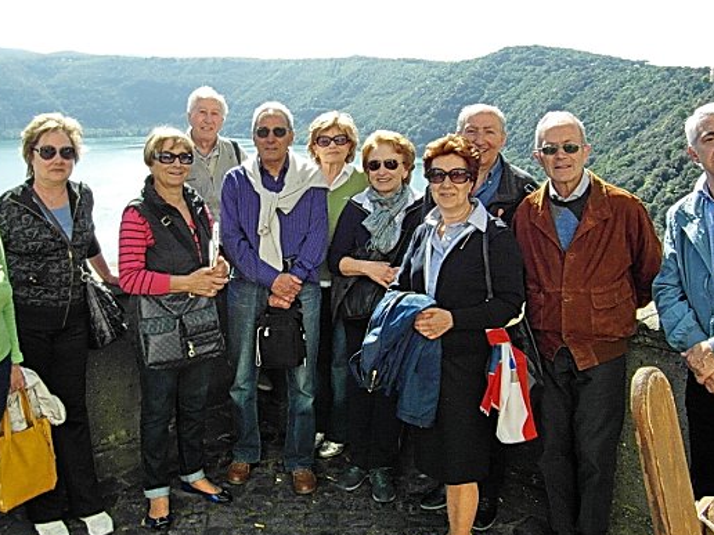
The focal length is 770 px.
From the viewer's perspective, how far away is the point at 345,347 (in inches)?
168

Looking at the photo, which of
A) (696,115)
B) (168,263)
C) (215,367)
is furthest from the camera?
(215,367)

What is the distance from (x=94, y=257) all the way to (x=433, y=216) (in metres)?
1.76

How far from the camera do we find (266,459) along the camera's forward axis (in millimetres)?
4708

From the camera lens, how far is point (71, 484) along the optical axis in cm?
390

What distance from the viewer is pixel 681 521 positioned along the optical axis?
5.50 ft

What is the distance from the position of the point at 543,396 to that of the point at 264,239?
1585 mm

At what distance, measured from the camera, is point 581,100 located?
21.6 metres

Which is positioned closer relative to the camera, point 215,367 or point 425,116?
point 215,367

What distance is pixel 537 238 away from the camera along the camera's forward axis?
3491 mm

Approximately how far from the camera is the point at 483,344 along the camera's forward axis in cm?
342

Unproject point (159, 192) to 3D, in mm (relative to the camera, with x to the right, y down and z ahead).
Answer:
(-987, -373, 3771)

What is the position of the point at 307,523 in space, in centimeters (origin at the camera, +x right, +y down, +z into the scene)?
(-26, 132, 408)

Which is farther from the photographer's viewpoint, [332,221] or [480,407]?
[332,221]

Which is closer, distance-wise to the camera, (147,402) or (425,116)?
(147,402)

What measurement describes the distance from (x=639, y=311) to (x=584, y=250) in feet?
1.97

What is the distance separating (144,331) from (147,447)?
653 millimetres

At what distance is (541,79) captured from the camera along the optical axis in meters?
24.0

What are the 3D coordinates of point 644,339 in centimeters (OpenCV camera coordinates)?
(130, 32, 361)

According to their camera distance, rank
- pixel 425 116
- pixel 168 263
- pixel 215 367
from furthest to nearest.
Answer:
pixel 425 116, pixel 215 367, pixel 168 263

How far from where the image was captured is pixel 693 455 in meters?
3.34

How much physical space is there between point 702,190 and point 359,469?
7.83 ft

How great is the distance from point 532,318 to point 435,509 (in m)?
1.32
